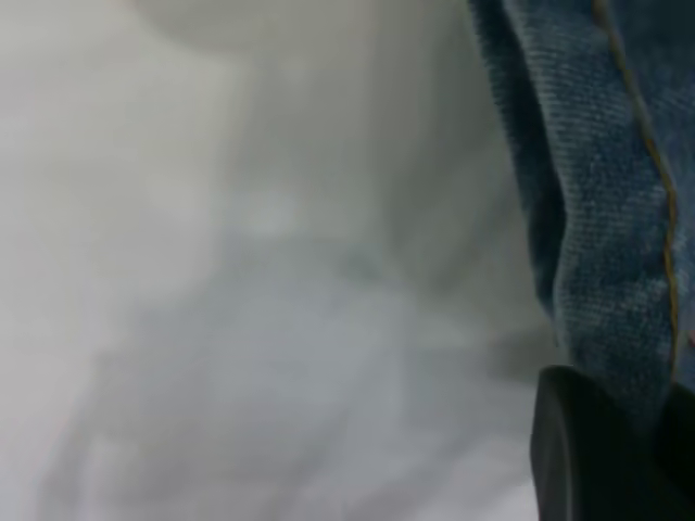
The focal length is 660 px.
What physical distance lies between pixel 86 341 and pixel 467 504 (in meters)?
0.094

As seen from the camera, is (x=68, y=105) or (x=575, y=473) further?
(x=68, y=105)

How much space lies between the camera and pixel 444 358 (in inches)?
5.65

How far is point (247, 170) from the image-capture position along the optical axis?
0.123 m

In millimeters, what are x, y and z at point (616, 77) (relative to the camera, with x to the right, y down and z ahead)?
(46, -34, 118)

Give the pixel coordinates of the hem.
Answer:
(607, 218)

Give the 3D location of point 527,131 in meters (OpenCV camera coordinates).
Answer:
(0.032, -0.026, 0.124)

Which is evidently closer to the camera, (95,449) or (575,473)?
(575,473)

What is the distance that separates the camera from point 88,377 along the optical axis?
0.449 feet

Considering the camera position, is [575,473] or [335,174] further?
[335,174]

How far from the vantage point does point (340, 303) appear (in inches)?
5.34

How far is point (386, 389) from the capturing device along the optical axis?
145 mm

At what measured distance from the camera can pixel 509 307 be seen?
143mm

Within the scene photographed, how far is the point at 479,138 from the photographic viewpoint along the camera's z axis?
12.8cm

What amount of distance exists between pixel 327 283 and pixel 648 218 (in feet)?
0.198

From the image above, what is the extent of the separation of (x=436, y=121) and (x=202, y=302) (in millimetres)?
58

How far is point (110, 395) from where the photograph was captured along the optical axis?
0.139 metres

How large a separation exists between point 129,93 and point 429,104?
0.176ft
